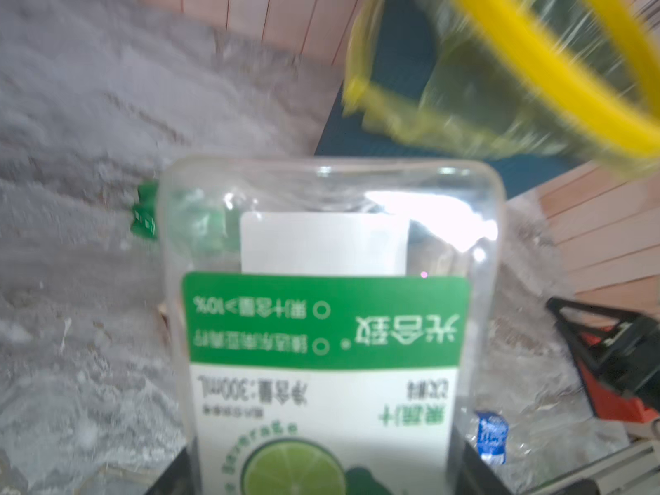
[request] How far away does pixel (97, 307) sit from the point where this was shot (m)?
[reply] I'd estimate 0.274 meters.
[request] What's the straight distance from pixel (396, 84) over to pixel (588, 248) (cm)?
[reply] 72.2 centimeters or so.
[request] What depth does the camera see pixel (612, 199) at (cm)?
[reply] It's 63.2 centimeters away.
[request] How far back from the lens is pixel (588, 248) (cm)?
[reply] It's roughly 66.3 centimeters from the lens.
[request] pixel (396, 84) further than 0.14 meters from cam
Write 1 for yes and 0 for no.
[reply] 1
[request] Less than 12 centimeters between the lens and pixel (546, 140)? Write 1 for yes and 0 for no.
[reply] 0
